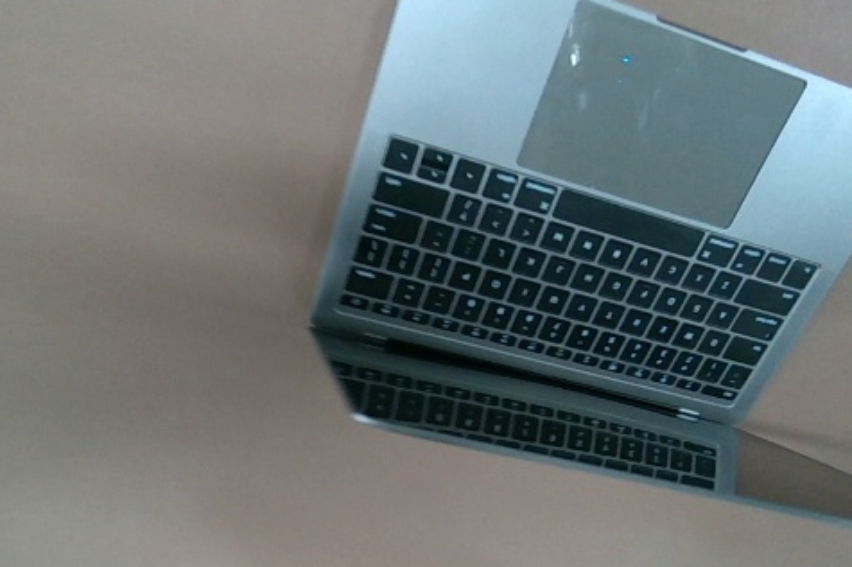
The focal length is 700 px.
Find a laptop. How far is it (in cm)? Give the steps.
Location: (601, 200)
Edges: (557, 381), (676, 25)
Size in pixels = √((676 - 557)² + (381 - 25)²) = 375 px
Actual size ≈ 20.7 cm
Distance from the camera = focal length × actual size / size in pixels = 700 × 20.7 / 375 = 38.6 cm
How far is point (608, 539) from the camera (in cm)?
51.3
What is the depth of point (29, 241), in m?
0.381
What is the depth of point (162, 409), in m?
0.437
